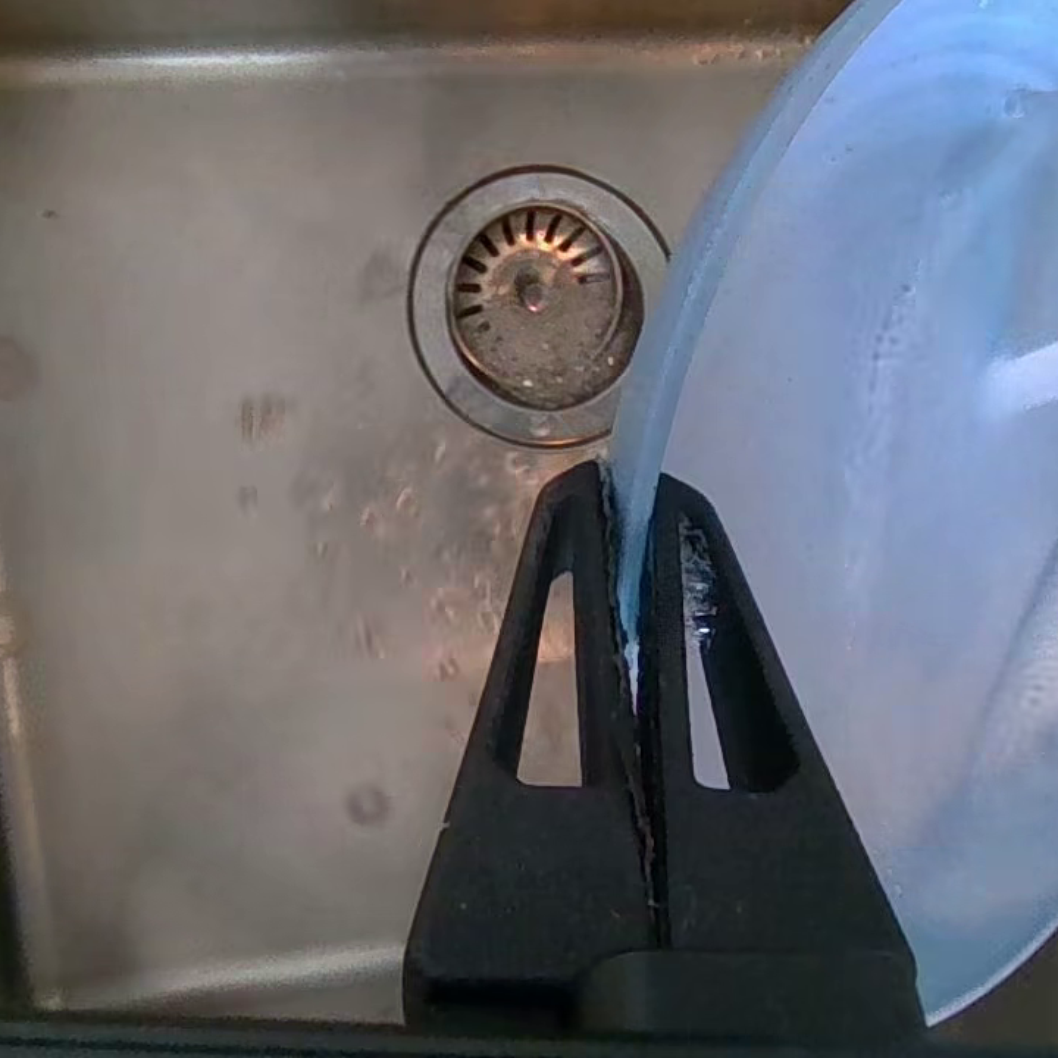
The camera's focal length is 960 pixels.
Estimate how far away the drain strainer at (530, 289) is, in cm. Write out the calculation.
Real size ~ 10.9 cm
Edge pixels: (483, 427), (571, 173)
Apparent size = sqrt((571 - 483)**2 + (427 - 173)**2) = 269 px
Depth = focal length * real size / apparent size = 960 * 10.9 / 269 = 38.9 cm
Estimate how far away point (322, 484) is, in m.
0.388
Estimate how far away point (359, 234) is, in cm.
38.3
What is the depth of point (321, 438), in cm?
38.6
